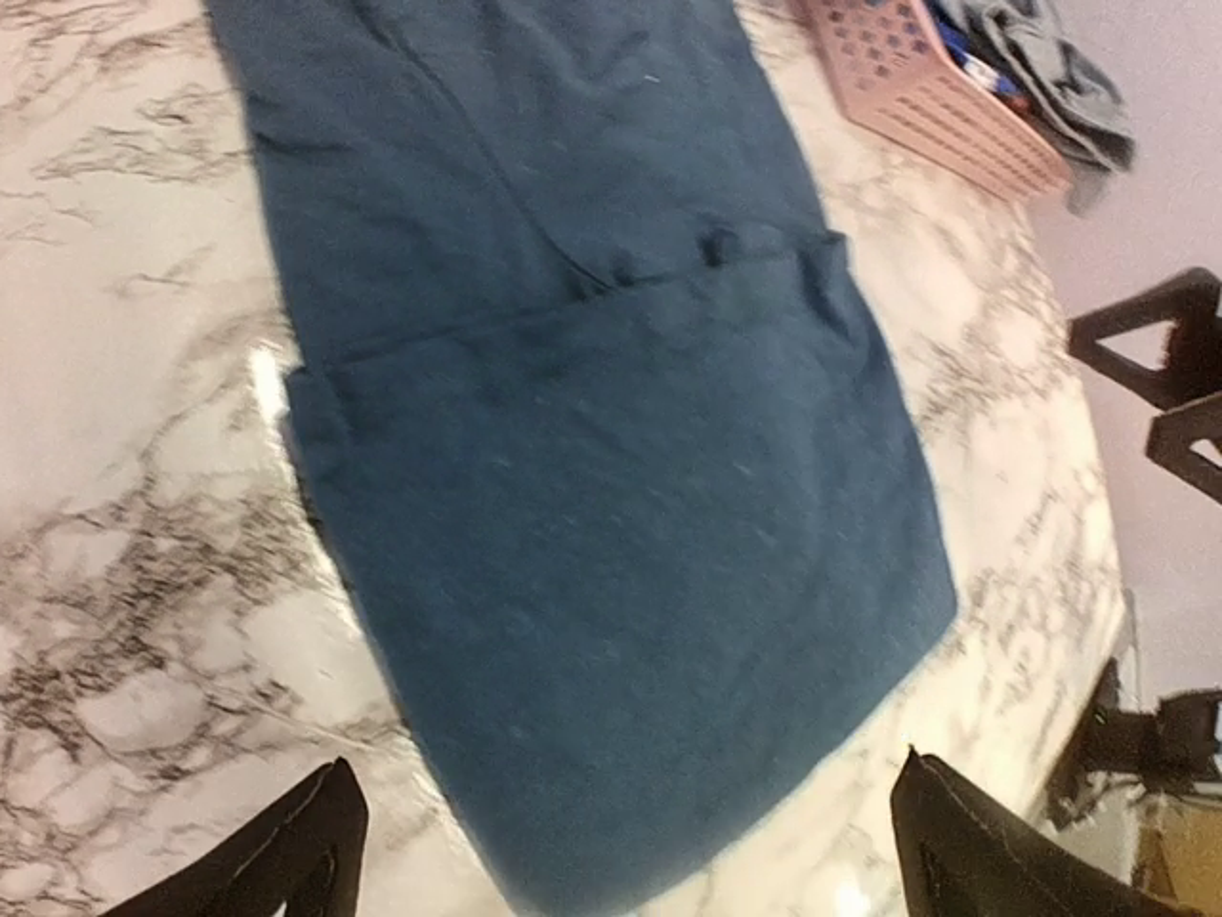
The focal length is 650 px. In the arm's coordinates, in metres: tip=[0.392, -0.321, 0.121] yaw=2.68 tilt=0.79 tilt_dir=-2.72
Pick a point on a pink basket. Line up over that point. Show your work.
Pink basket: pixel (898, 85)
Going straight down, the gripper lands at: (440, 693)
Error right in the picture ≈ 0.232 m
Error up in the picture ≈ 0.309 m
Picture right, in the arm's axes = (cos(yaw), sin(yaw)) = (cos(2.68), sin(2.68)) = (-0.895, 0.445)
Picture up, in the arm's axes = (-sin(yaw), cos(yaw)) = (-0.445, -0.895)
Move = error right × picture right + error up × picture up = 0.232 × (-0.895, 0.445) + 0.309 × (-0.445, -0.895) = (-0.345, -0.173) m
Goal = tip + move = (0.392, -0.321) + (-0.345, -0.173) = (0.047, -0.494) m
Distance to move = √((-0.345)² + (-0.173)²) = 0.386 m
Already lined up (within 0.02 m)? 0.386 ≥ 0.02, so no
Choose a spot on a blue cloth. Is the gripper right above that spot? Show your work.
Blue cloth: pixel (617, 478)
Going straight down, the gripper lands at: (440, 693)
Error right in the picture ≈ 0.062 m
Error up in the picture ≈ 0.069 m
Picture right, in the arm's axes = (cos(yaw), sin(yaw)) = (cos(2.68), sin(2.68)) = (-0.895, 0.445)
Picture up, in the arm's axes = (-sin(yaw), cos(yaw)) = (-0.445, -0.895)
Move = error right × picture right + error up × picture up = 0.062 × (-0.895, 0.445) + 0.069 × (-0.445, -0.895) = (-0.086, -0.034) m
Goal = tip + move = (0.392, -0.321) + (-0.086, -0.034) = (0.306, -0.355) m
Distance to move = √((-0.086)² + (-0.034)²) = 0.092 m
Lined up (within 0.02 m)? 0.092 ≥ 0.02, so no
